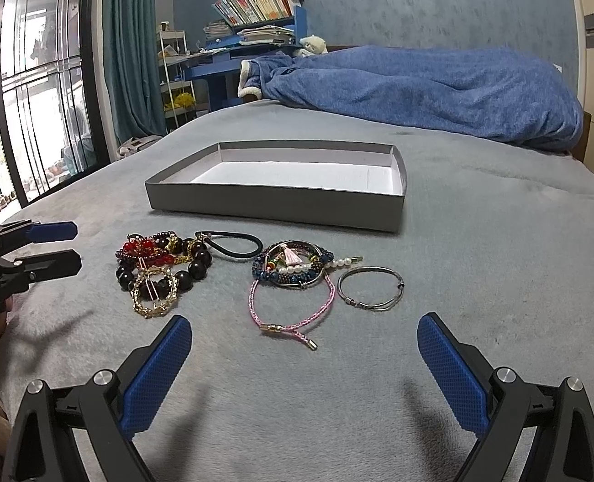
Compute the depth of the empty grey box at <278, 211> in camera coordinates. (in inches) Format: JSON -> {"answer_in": 10.7}
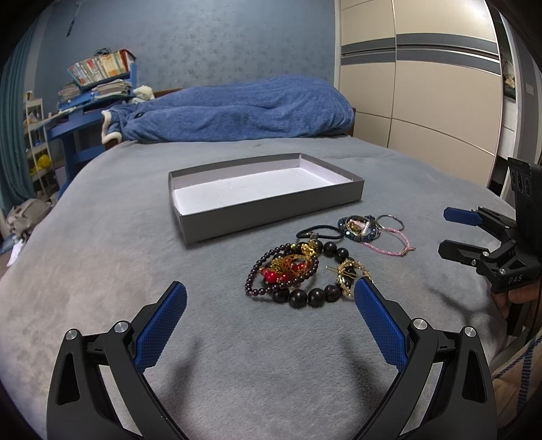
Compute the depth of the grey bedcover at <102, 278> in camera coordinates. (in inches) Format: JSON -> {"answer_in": 6.4}
